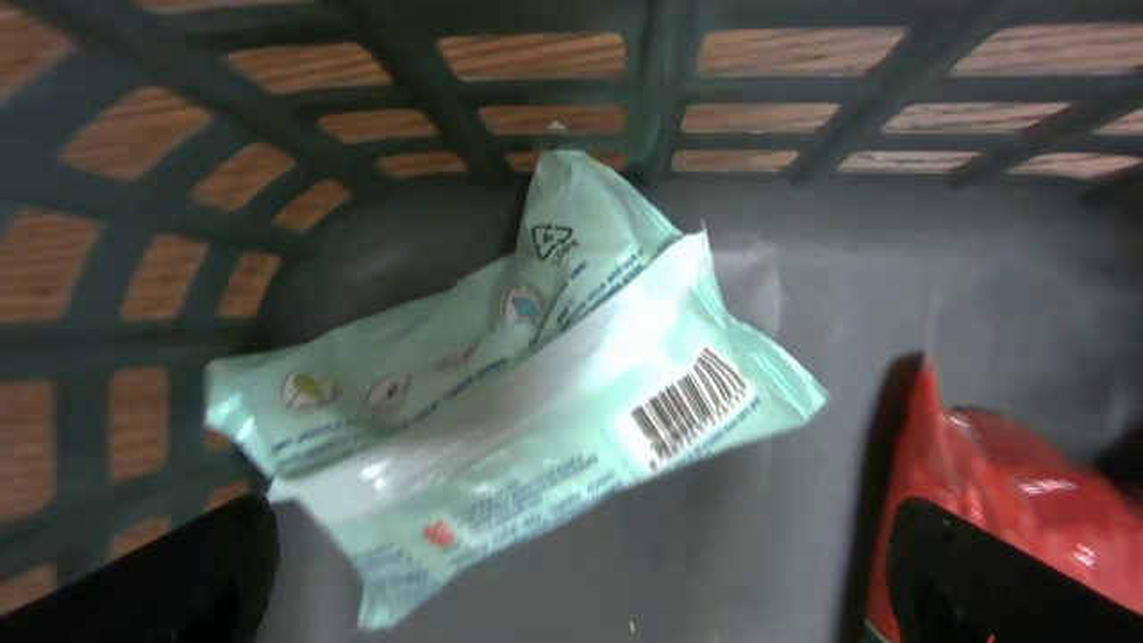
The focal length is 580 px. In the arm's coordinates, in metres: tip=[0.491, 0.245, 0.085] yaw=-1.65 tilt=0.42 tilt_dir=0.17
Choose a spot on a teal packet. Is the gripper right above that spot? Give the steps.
Teal packet: pixel (308, 400)
Spot straight below the gripper: (580, 484)
Error right in the picture ≈ -0.061 m
Error up in the picture ≈ 0.014 m
Picture right, in the arm's axes = (cos(yaw), sin(yaw)) = (cos(-1.65), sin(-1.65)) = (-0.079, -0.997)
Picture up, in the arm's axes = (-sin(yaw), cos(yaw)) = (0.997, -0.079)
Move = error right × picture right + error up × picture up = -0.061 × (-0.079, -0.997) + 0.014 × (0.997, -0.079) = (0.019, 0.060) m
New position = tip + move = (0.491, 0.245) + (0.019, 0.060) = (0.510, 0.305) m
Distance to move = √(0.019² + 0.060²) = 0.063 m
Lined up (within 0.02 m)? 0.063 ≥ 0.02, so no
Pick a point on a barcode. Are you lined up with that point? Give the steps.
Barcode: pixel (692, 404)
Spot straight below the gripper: (580, 484)
Error right in the picture ≈ 0.022 m
Error up in the picture ≈ 0.016 m
Picture right, in the arm's axes = (cos(yaw), sin(yaw)) = (cos(-1.65), sin(-1.65)) = (-0.079, -0.997)
Picture up, in the arm's axes = (-sin(yaw), cos(yaw)) = (0.997, -0.079)
Move = error right × picture right + error up × picture up = 0.022 × (-0.079, -0.997) + 0.016 × (0.997, -0.079) = (0.014, -0.023) m
New position = tip + move = (0.491, 0.245) + (0.014, -0.023) = (0.505, 0.222) m
Distance to move = √(0.014² + (-0.023)²) = 0.027 m
Lined up (within 0.02 m)? 0.027 ≥ 0.02, so no
